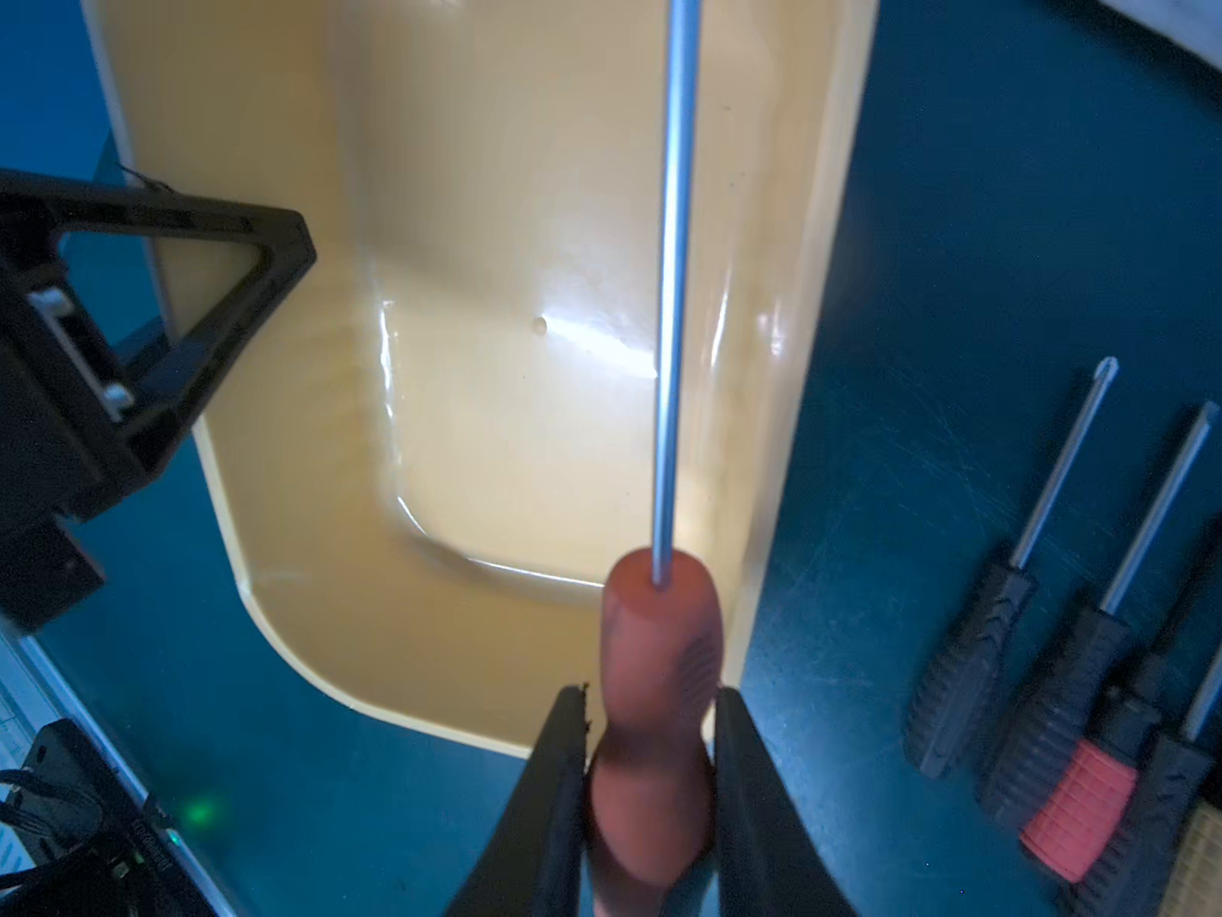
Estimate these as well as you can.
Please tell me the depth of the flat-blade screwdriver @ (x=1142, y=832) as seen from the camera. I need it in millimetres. Close to 161 millimetres.
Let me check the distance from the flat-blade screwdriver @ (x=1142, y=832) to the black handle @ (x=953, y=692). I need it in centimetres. Straight line: 6.1 centimetres.
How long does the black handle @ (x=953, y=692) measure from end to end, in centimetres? Roughly 7.4 centimetres.
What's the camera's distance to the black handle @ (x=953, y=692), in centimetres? About 17.7 centimetres from the camera.
